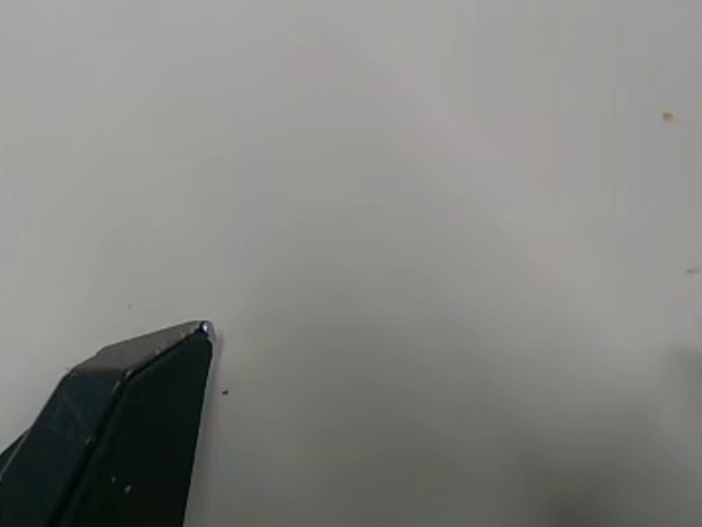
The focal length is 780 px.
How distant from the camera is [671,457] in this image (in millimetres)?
93

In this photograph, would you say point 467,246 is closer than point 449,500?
No

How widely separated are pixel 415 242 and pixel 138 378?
0.06 m

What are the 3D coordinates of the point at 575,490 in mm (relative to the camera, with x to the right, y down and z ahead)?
(27, 28, 92)

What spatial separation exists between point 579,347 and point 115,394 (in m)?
0.06

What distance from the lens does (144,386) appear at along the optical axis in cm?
7.7

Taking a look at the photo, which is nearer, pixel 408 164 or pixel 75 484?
pixel 75 484

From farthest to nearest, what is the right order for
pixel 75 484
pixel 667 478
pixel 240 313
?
1. pixel 240 313
2. pixel 667 478
3. pixel 75 484

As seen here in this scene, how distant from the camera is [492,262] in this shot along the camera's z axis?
0.12m

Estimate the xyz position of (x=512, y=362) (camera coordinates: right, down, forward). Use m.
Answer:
(0.022, 0.014, 0.104)

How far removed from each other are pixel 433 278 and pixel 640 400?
0.112 ft

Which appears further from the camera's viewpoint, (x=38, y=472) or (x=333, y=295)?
(x=333, y=295)

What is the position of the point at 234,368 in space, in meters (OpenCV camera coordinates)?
(-0.016, 0.014, 0.107)

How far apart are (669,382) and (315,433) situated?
47 mm

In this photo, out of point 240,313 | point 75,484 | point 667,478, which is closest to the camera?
point 75,484

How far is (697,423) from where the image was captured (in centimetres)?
9.6

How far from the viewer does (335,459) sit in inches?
3.83

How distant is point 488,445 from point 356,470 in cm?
1.7

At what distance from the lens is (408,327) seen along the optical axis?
0.11 m

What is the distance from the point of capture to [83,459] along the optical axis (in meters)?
0.07

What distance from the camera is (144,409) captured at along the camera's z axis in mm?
76

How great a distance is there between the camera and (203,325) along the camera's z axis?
10.6 cm

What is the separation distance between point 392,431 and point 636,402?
0.106 ft
